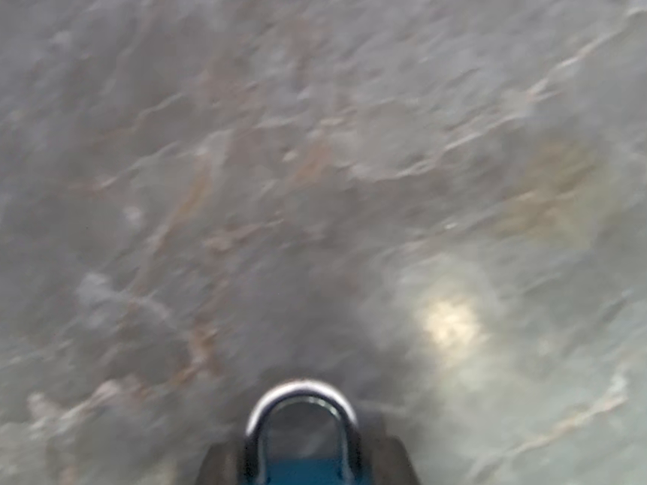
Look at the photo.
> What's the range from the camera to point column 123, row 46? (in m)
Around 0.083 meters
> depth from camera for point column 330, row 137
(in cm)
Around 8.9 centimeters
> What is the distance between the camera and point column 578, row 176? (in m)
Around 0.094 meters
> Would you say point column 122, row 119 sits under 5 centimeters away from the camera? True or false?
False
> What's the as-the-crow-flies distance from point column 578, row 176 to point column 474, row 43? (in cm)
Around 3.0 centimeters
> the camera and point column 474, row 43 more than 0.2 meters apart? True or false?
False
